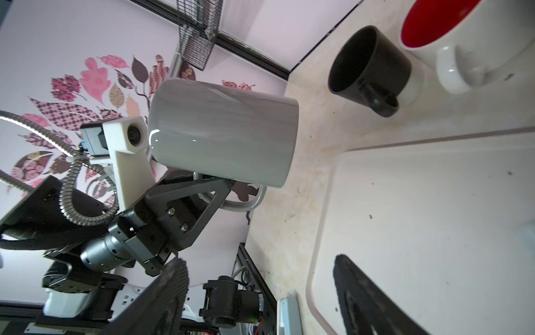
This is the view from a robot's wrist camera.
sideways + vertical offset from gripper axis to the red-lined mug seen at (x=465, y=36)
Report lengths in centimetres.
It's 18.9 centimetres right and 10.4 centimetres up.
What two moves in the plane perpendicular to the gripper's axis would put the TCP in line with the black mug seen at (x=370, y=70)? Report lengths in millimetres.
You'd move 141 millimetres right and 75 millimetres up.
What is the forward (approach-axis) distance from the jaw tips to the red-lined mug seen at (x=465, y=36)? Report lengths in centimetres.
13.4 centimetres.
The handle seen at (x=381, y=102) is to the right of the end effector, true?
yes
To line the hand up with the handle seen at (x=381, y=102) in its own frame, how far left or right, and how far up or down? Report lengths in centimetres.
Move 15.1 centimetres right and 4.3 centimetres up.
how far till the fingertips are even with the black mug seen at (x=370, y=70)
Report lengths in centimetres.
Around 18.9 centimetres forward.
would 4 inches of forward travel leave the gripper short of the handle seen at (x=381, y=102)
yes
